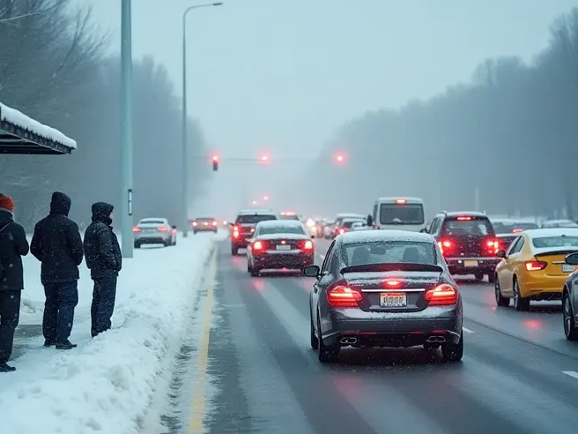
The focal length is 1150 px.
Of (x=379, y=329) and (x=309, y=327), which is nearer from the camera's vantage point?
(x=379, y=329)

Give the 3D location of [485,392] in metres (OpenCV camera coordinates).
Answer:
(1.91, 1.71, 11.31)

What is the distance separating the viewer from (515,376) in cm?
1256

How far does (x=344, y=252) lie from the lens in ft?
46.9

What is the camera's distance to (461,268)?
30.0 metres

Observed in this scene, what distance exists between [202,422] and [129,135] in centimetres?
2234

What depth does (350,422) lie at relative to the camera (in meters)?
9.69

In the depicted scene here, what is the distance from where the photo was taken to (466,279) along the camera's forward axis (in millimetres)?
33037

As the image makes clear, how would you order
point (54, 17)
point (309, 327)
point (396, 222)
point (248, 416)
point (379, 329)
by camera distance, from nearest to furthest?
1. point (248, 416)
2. point (379, 329)
3. point (309, 327)
4. point (396, 222)
5. point (54, 17)

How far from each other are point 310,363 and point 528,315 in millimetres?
8265

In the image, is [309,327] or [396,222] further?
[396,222]

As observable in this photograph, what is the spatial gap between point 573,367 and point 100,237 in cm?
614

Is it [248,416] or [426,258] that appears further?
[426,258]

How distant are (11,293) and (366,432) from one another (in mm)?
4858

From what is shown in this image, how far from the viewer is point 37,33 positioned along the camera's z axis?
44.6 m

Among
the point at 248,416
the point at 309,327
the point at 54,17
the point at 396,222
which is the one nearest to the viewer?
the point at 248,416

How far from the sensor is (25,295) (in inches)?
873

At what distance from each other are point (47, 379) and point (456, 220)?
2109cm

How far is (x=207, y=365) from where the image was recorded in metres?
13.6

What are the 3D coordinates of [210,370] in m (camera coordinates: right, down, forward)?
(-0.90, 1.75, 13.17)

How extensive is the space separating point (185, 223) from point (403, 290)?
60.2 meters

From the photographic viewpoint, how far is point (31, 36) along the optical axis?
43.8 m

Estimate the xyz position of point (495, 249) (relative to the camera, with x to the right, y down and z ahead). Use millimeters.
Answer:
(5369, 836, 30137)
